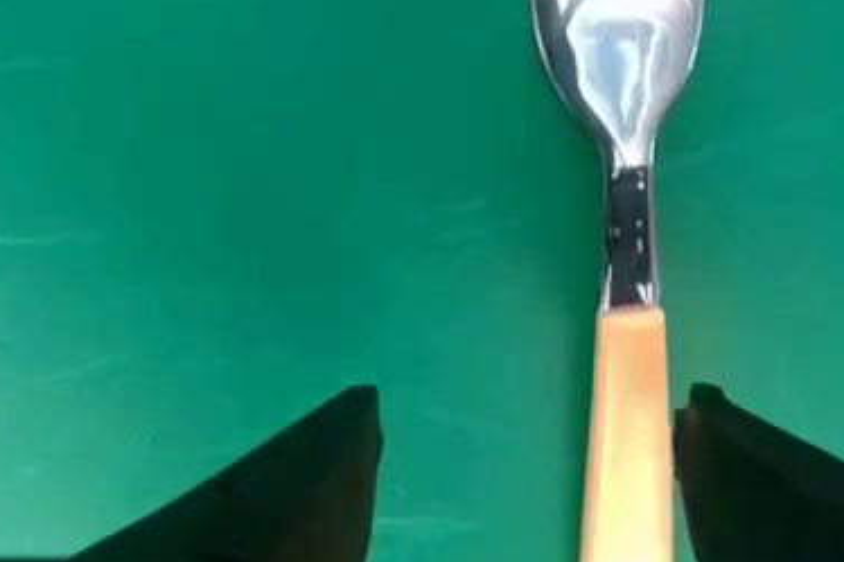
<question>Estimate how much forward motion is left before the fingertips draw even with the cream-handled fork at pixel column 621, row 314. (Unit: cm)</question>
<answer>0.8 cm</answer>
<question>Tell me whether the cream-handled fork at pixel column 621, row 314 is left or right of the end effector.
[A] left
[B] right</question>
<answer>B</answer>
